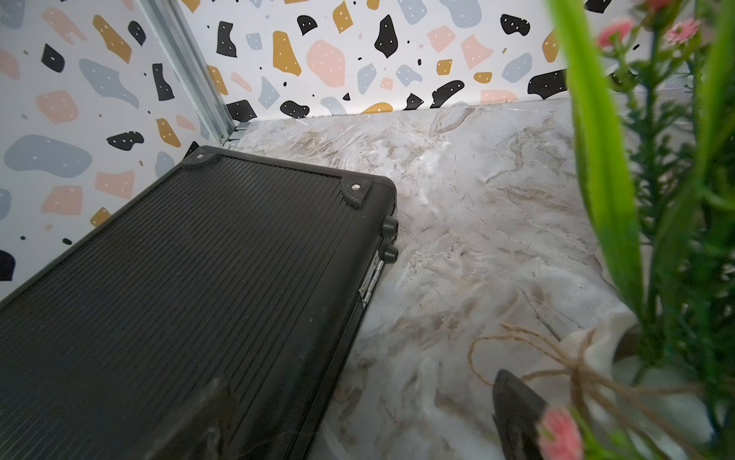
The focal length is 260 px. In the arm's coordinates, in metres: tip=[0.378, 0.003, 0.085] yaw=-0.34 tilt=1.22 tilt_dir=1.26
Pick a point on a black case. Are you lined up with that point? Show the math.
Black case: at (210, 291)
Going straight down, the gripper lands at: (375, 424)
Error right in the picture: about -0.090 m
Error up in the picture: about 0.053 m
Picture right, in the arm's axes = (cos(yaw), sin(yaw)) = (cos(-0.34), sin(-0.34)) = (0.943, -0.333)
Picture up, in the arm's axes = (-sin(yaw), cos(yaw)) = (0.333, 0.943)
Move = error right * picture right + error up * picture up = -0.090 * (0.943, -0.333) + 0.053 * (0.333, 0.943) = (-0.067, 0.080) m
Target = tip + move = (0.378, 0.003) + (-0.067, 0.080) = (0.311, 0.083) m
Length of the move = sqrt((-0.067)^2 + 0.080^2) = 0.104 m
Lined up (within 0.02 m)? 0.104 >= 0.02, so no
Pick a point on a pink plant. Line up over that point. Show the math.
Pink plant: at (560, 438)
Going straight down, the gripper lands at: (375, 424)
Error right in the picture: about 0.051 m
Error up in the picture: about -0.019 m
Picture right, in the arm's axes = (cos(yaw), sin(yaw)) = (cos(-0.34), sin(-0.34)) = (0.943, -0.333)
Picture up, in the arm's axes = (-sin(yaw), cos(yaw)) = (0.333, 0.943)
Move = error right * picture right + error up * picture up = 0.051 * (0.943, -0.333) + (-0.019) * (0.333, 0.943) = (0.042, -0.035) m
Target = tip + move = (0.378, 0.003) + (0.042, -0.035) = (0.420, -0.032) m
Length of the move = sqrt(0.042^2 + (-0.035)^2) = 0.055 m
Lined up to begin with (within 0.02 m)? 0.055 >= 0.02, so no
